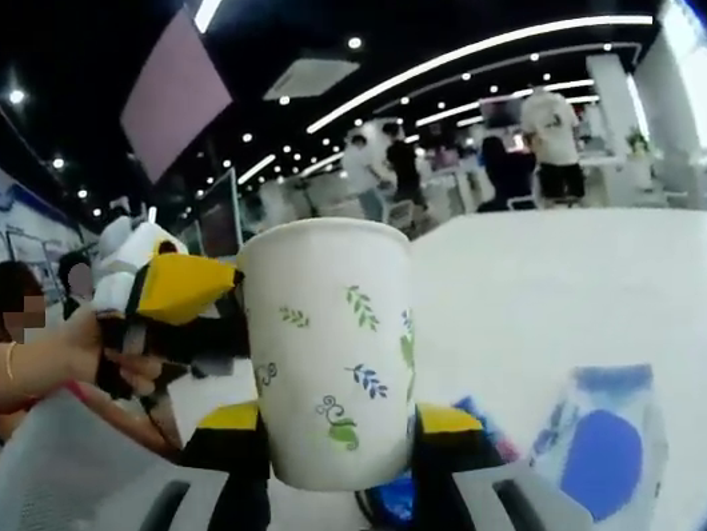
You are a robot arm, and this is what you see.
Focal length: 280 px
The range from the camera to the paper cup at (327, 296) is 78 mm.
To grasp the paper cup at (327, 296), the gripper must open about 52 mm.
